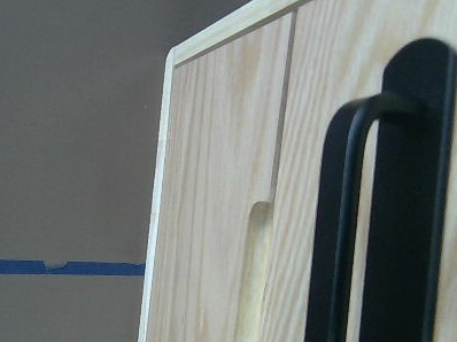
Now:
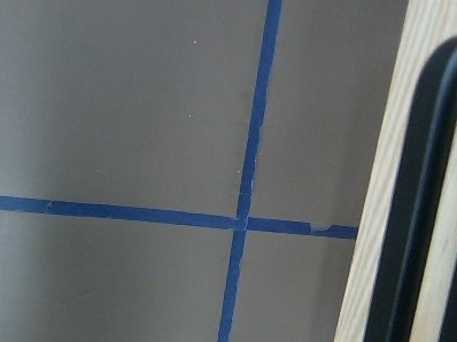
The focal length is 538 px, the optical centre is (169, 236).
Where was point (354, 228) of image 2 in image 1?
[97, 263]
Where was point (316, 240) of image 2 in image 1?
[52, 278]
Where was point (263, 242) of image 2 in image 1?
out of view
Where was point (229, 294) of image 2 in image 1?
out of view
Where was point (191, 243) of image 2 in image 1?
out of view
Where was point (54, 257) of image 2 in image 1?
out of view
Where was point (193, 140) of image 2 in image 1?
out of view
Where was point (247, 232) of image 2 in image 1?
out of view
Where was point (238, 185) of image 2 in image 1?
out of view
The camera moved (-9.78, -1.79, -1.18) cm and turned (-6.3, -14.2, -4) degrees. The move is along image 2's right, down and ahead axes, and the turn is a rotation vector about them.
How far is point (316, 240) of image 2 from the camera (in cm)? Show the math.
In image 1: (52, 278)
Lens distortion: small
Without the rotation = (52, 278) rotated by (6.3, 14.2, 4) degrees = (187, 215)
Shift in x = 187 - 316 = -129 px
Pixels from centre = 187 - 169 = 18 px
Depth = (focal length * move right - pixels from centre * move ahead) / shift = (538 * (-9.78) - 18 * (-1.18)) / (-129) = (-5261.64 - (-21.24)) / (-129) = -5240.4 / (-129) = 40.6 cm
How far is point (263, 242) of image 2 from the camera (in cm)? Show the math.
In image 1: out of view, so can't triangulate
Estimated depth ≈ 39.7 cm
